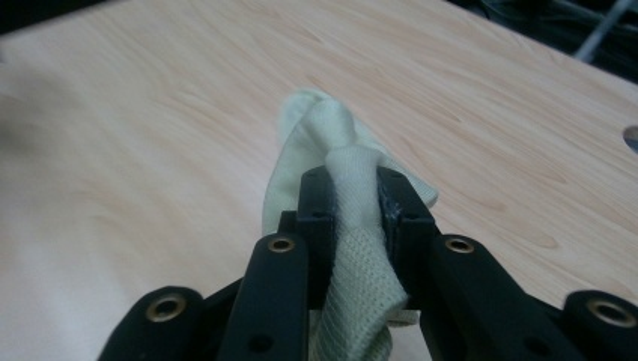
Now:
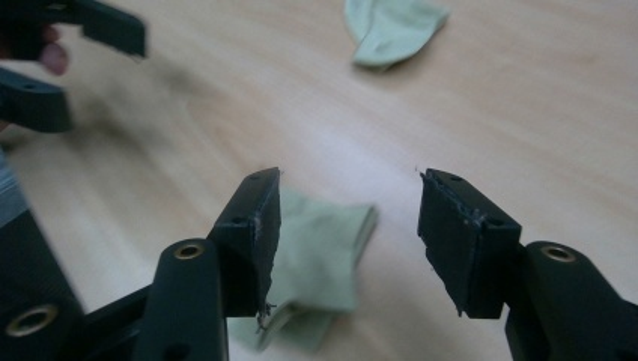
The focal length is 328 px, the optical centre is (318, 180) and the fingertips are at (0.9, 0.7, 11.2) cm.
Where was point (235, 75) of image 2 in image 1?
[152, 186]
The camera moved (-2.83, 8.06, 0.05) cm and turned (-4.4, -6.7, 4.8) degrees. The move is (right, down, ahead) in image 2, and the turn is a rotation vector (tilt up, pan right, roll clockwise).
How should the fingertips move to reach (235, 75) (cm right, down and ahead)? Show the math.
Same point in image 1: (152, 186)
Lens distortion: small
Corrected for the turn = (152, 186) rotated by (4.4, 6.7, -4.8) degrees = (198, 173)
Parallax in y = 173 − 75 = 98 px
Pixels from centre = 173 − 180 = -7 px
Depth = (focal length × move down − pixels from centre × move ahead) ÷ parallax = (328 × 8.06 − (-7) × 0.05) ÷ 98 = (2643.68 − (-0.35)) ÷ 98 = 2644.03 ÷ 98 = 27.0 cm
Right of the camera = (x − centre x) × depth ÷ focal length = (235 − 318) × 27.0 ÷ 328 = -6.8 cm
Down from the camera = (y − centre y) × depth ÷ focal length = (75 − 180) × 27.0 ÷ 328 = -8.6 cm
Offset = (right, down, depth) − fingertips = (-6.8, -8.6, 27.0) − (0.9, 0.7, 11.2) = (-7.7, -9.3, 15.8) cm
Is that point where the fingertips would close? no
